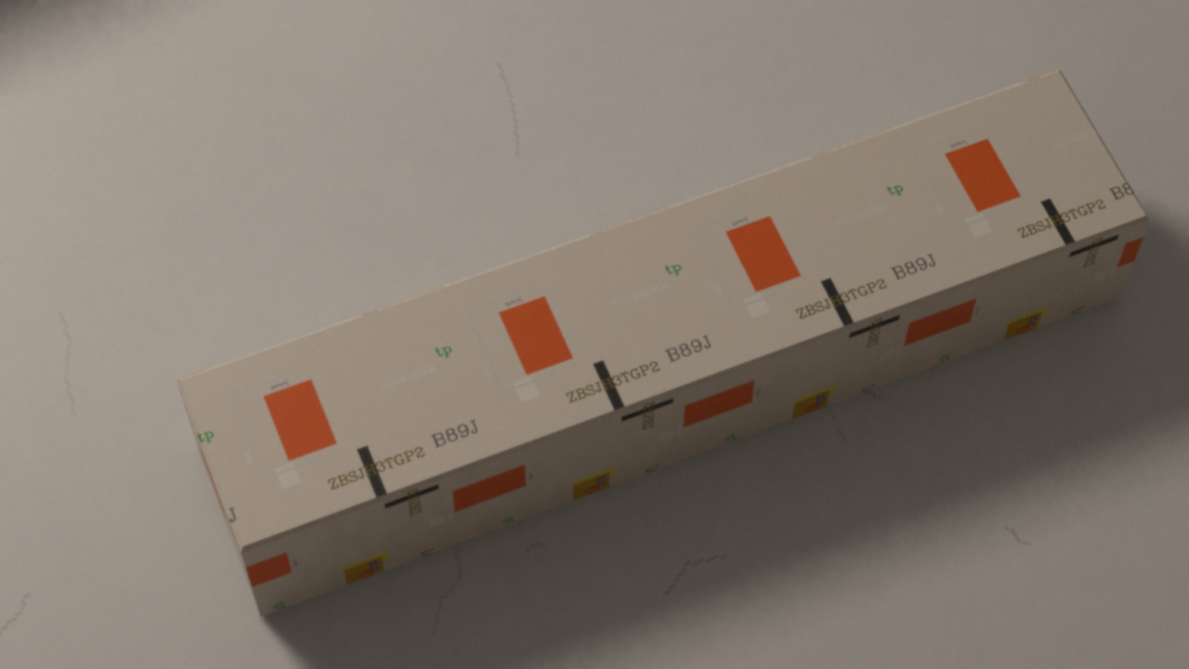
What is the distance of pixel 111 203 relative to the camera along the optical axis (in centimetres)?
57.9

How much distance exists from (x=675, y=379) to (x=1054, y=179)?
0.095 metres

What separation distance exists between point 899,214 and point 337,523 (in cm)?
13.5

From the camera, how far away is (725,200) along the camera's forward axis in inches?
21.20

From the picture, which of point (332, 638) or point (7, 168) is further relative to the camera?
point (7, 168)

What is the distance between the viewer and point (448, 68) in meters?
0.597

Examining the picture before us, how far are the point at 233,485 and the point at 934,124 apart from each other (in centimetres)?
16.9

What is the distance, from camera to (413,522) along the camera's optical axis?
52.0 centimetres

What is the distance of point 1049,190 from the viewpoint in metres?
0.540

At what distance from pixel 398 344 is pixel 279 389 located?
26 millimetres

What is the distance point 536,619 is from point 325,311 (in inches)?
3.45

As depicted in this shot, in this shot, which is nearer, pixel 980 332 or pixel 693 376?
pixel 693 376

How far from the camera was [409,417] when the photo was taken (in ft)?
1.685

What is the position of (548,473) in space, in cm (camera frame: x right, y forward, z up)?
(-1.0, 52.6, -2.9)

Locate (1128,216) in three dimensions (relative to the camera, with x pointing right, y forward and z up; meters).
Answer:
(0.113, 0.536, 0.025)

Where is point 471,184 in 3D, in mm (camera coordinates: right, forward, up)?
(-28, 581, 34)

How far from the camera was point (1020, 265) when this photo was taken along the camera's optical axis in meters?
0.531

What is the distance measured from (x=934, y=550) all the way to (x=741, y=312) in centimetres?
6.6

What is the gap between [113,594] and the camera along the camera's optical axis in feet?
1.749

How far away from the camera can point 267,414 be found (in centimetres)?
51.4
